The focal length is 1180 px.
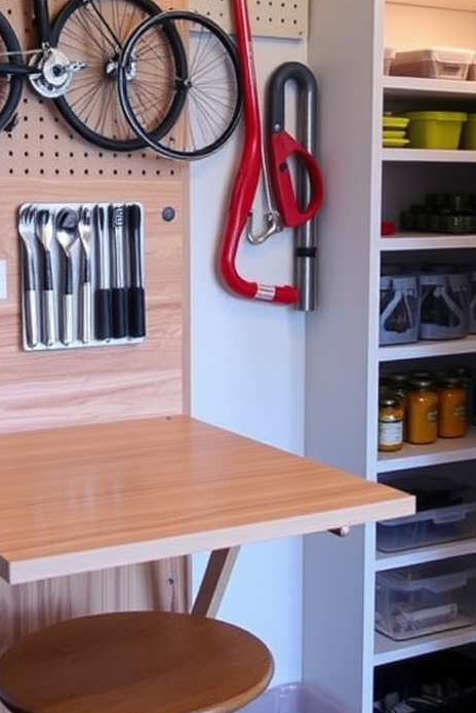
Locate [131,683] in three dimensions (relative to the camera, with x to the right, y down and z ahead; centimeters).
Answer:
(-17, 51, 187)

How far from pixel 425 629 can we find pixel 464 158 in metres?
1.07

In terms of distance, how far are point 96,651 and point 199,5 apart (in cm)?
130

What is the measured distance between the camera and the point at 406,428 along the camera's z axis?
276 cm

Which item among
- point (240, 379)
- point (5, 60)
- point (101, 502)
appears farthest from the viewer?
point (240, 379)

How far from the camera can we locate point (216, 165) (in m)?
2.51

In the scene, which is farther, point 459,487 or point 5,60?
point 459,487

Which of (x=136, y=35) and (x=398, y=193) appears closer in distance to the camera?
(x=136, y=35)

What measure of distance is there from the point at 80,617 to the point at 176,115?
1.00 meters

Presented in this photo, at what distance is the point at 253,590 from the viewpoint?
269 cm

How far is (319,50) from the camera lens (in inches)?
101

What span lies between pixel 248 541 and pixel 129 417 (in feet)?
2.68

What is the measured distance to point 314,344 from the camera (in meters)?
2.65

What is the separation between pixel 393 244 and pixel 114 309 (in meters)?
0.61

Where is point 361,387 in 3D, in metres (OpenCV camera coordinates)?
(0.26, 0.06, 2.51)

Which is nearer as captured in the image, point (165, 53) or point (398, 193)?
point (165, 53)

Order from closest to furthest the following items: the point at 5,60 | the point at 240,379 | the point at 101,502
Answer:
the point at 101,502
the point at 5,60
the point at 240,379

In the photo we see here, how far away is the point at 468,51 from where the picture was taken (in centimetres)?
264

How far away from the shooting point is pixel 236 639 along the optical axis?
2.06m

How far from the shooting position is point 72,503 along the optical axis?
1728 millimetres

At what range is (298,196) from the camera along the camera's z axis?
2.59 meters

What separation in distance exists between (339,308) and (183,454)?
0.63 meters

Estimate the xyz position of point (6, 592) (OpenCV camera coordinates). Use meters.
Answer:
(-0.45, 0.46, 2.31)
